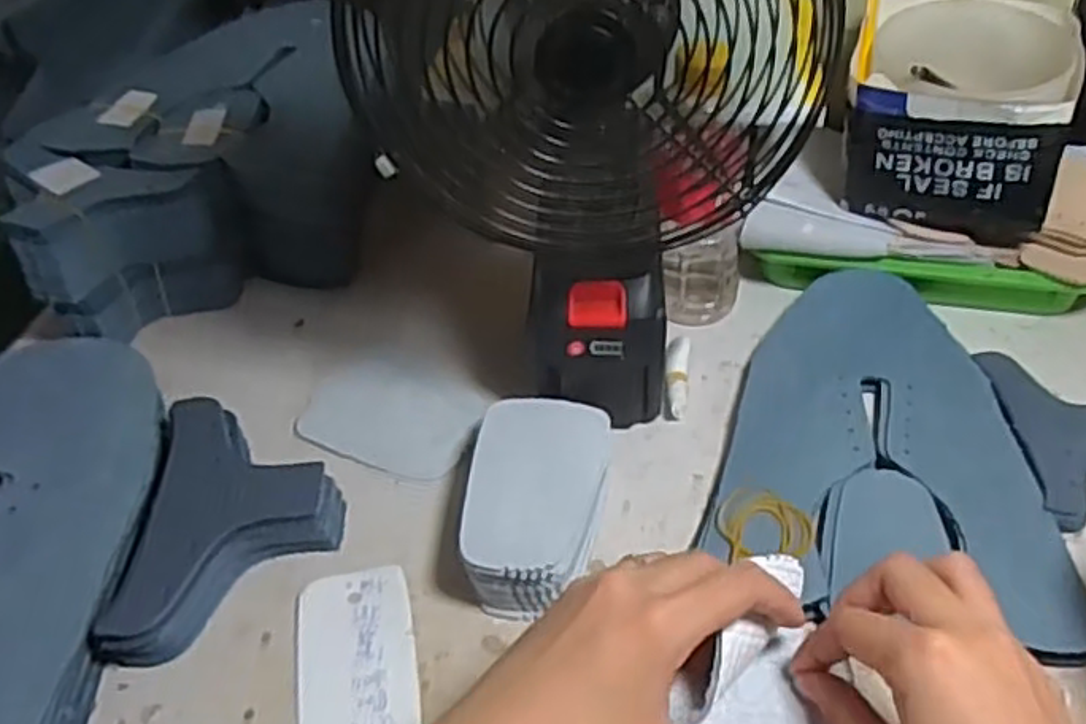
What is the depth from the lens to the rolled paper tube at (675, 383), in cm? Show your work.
Opposite edges: (680, 335), (674, 421)
Actual size across the view ~ 5.3 cm
Size in pixels = sqrt((680 - 674)**2 + (421 - 335)**2) = 86 px
Focal length ~ 930 px
Distance from the camera = focal length * actual size / size in pixels = 930 * 5.3 / 86 = 57.3 cm
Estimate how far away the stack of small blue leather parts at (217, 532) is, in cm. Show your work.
Opposite edges: (215, 399), (122, 666)
Actual size across the view ~ 14.3 cm
Size in pixels = sqrt((215 - 122)**2 + (666 - 399)**2) = 283 px
Distance from the camera = focal length * actual size / size in pixels = 930 * 14.3 / 283 = 47.0 cm
